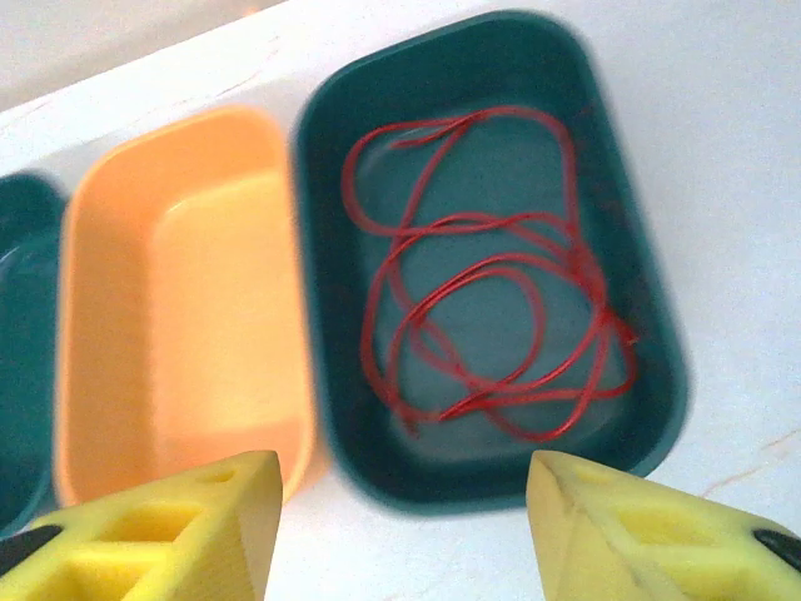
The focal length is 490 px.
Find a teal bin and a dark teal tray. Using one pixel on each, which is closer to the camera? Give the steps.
Teal bin: at (31, 205), depth: about 37.4 cm
Dark teal tray: at (493, 59), depth: about 28.1 cm
Depths: 28.1 < 37.4
Closer to the camera: dark teal tray
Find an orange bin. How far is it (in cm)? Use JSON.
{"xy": [184, 363], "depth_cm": 34.2}
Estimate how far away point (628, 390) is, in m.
0.25
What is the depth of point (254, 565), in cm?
8.0
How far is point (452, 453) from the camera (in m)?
0.27
